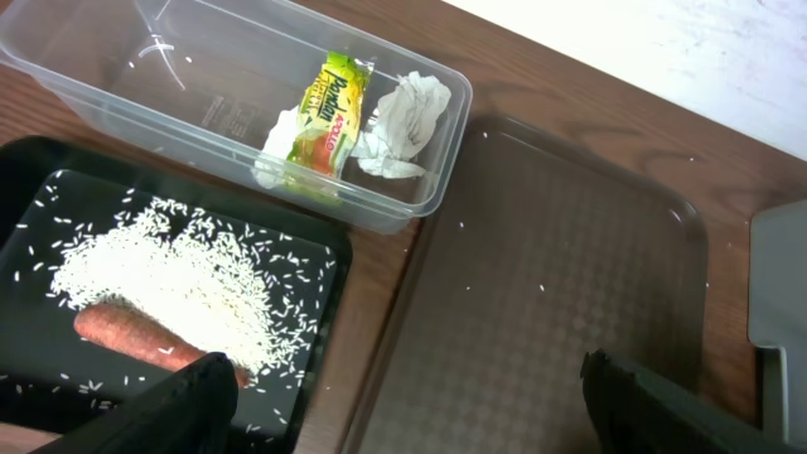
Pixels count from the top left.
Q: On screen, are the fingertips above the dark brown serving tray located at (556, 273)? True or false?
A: False.
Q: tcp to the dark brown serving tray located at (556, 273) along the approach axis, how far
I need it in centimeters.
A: 27.5 cm.
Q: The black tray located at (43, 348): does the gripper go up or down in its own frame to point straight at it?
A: Down.
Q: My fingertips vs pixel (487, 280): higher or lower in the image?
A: Lower.
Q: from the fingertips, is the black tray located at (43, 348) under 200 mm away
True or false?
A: False.
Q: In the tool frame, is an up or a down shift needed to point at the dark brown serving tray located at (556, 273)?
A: Down.
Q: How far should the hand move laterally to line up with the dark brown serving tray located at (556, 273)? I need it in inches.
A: 5.9 in to the right.
